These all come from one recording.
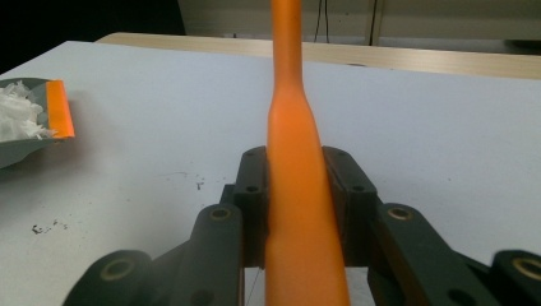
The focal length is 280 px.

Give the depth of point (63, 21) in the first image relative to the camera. Close to 0.909 m.
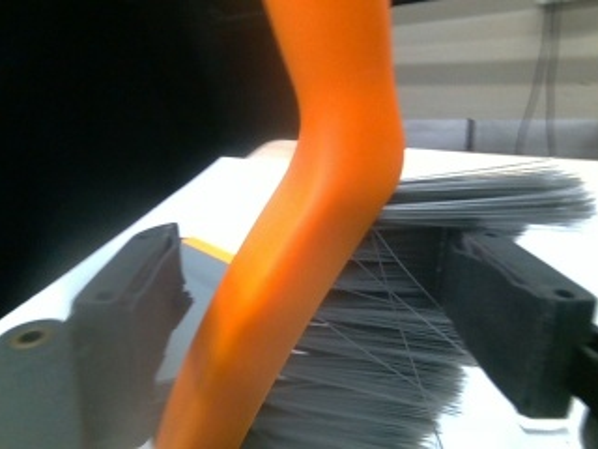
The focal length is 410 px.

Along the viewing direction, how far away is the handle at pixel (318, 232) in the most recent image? Its depth is about 0.074 m.
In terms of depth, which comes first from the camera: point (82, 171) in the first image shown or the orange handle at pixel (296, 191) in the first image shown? I'd say the orange handle at pixel (296, 191) in the first image shown.
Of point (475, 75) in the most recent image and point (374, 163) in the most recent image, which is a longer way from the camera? Looks like point (475, 75) in the most recent image.
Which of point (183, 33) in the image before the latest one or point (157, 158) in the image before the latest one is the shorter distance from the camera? Closer: point (157, 158) in the image before the latest one
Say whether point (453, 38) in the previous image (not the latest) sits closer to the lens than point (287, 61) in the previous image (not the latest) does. No
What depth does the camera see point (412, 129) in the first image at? Estimated at 0.246 m.
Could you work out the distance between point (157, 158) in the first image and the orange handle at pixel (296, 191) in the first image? Estimated: 0.205 m.
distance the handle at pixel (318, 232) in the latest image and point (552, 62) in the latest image Approximately 1.409 m.
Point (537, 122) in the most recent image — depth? 1.298 m from the camera.
